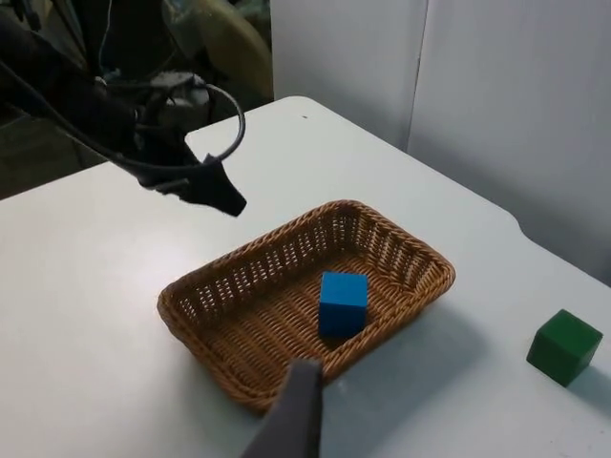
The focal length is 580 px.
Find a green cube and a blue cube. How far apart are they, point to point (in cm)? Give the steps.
Green cube: at (565, 346), depth: about 60.5 cm
Blue cube: at (343, 301), depth: about 62.3 cm
Offset across the image: about 23.2 cm
Depth offset = 62.3 - 60.5 = 1.8 cm
Distance = sqrt(offset across the image^2 + depth offset^2) = sqrt(23.2^2 + 1.8^2) = 23.3 cm
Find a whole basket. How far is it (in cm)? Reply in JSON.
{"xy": [239, 310], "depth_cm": 68.5}
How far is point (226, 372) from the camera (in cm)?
54.5
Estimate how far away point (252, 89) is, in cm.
214.7
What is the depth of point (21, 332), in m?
0.669
